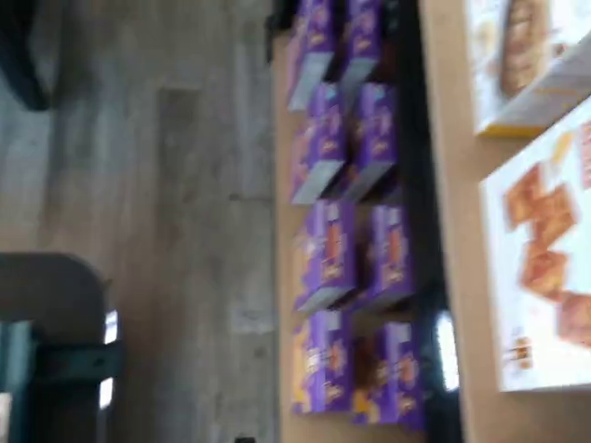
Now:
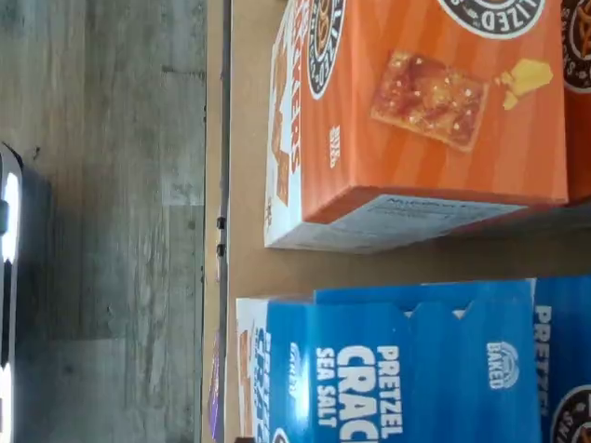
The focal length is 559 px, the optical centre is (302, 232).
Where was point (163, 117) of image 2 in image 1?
[231, 245]
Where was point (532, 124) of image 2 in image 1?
out of view
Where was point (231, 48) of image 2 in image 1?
[440, 187]
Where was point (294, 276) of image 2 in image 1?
[539, 425]
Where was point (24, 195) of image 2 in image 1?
hidden
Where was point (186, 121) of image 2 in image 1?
[253, 248]
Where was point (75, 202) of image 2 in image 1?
[144, 334]
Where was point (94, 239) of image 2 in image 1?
[162, 373]
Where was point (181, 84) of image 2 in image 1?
[247, 213]
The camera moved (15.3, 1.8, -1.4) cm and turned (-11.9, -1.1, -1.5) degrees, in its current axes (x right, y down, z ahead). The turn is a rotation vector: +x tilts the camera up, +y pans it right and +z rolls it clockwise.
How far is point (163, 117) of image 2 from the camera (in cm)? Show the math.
In image 1: (231, 245)
Lens distortion: small
With the camera's turn undone = (231, 245) rotated by (11.9, 1.1, 1.5) degrees = (242, 126)
Parallax in x = 242 − 163 = 79 px
Pixels from centre = 242 − 302 = -60 px
Depth = (focal length × move right − pixels from centre × move ahead) / parallax = (559 × 15.3 − (-60) × (-1.4)) / 79 = (8552.7 − 84) / 79 = 8468.7 / 79 = 107.2 cm
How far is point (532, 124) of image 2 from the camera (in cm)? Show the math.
In image 1: out of view, so can't triangulate
Depth ≈ 17.7 cm
